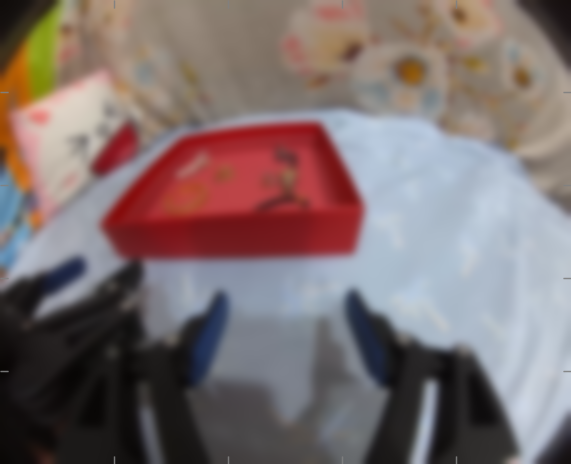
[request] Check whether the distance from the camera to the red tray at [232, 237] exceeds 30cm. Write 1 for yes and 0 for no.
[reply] 0
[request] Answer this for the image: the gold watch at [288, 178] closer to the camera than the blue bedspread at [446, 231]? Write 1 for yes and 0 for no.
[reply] 0
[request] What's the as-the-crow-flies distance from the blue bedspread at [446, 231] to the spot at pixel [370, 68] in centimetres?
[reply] Around 35.4cm.
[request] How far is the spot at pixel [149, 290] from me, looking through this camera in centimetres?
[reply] Around 16.4cm.
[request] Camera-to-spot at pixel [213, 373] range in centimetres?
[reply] Around 11.7cm.
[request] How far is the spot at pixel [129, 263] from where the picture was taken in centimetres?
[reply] Around 12.5cm.
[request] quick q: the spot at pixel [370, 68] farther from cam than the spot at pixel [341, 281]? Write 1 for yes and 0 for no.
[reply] 1
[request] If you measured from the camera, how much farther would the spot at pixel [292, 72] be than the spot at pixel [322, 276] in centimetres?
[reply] Around 18.8cm.
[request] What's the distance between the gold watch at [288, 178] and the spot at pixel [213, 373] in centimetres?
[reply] Around 21.6cm.
